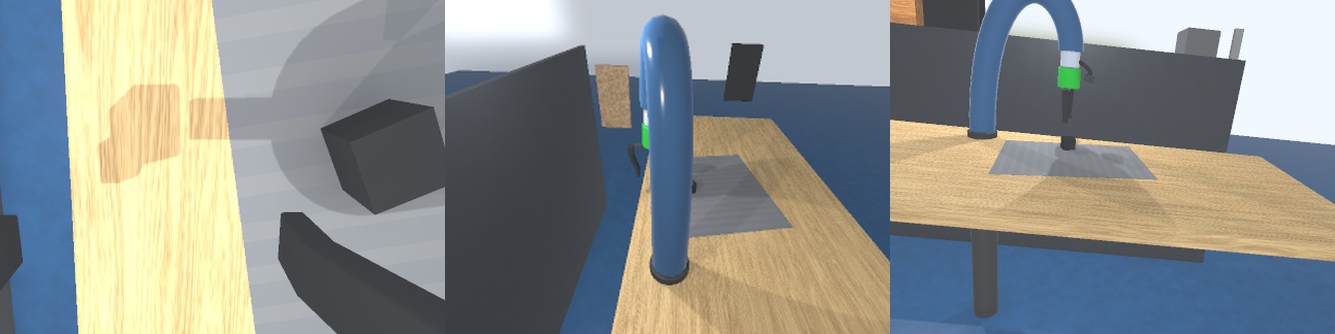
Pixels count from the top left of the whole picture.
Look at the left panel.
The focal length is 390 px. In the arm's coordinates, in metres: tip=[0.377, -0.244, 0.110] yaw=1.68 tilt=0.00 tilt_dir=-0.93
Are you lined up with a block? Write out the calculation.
Block: at (388, 154)
Where the gripper would land: (158, 181)
Gap right in the picture ≈ 0.100 m
Gap up in the picture ≈ 0.022 m
Picture right, in the arm's axes = (cos(yaw), sin(yaw)) = (cos(1.68), sin(1.68)) = (-0.109, 0.994)
Picture up, in the arm's axes = (-sin(yaw), cos(yaw)) = (-0.994, -0.109)
Move = gap right × picture right + gap up × picture up = 0.100 × (-0.109, 0.994) + 0.022 × (-0.994, -0.109) = (-0.033, 0.097) m
Goal = tip + move = (0.377, -0.244) + (-0.033, 0.097) = (0.344, -0.147) m
Length of the move = √((-0.033)² + 0.097²) = 0.102 m
Lined up (within 0.02 m)? 0.102 ≥ 0.02, so no
